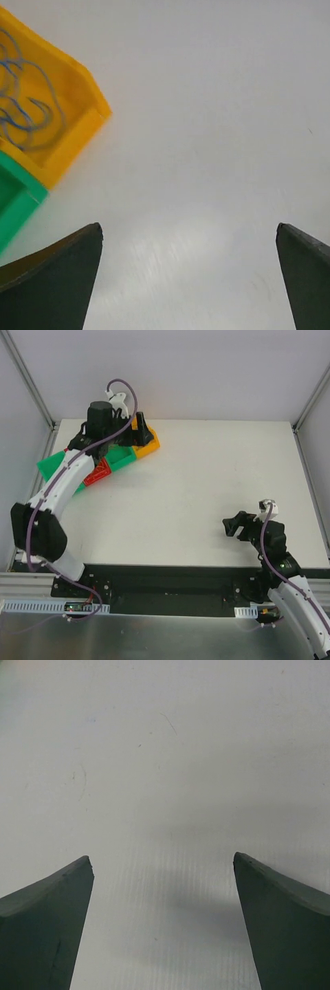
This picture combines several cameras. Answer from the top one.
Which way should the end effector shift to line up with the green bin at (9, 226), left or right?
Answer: Left
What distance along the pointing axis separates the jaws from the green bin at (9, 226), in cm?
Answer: 9.2 cm
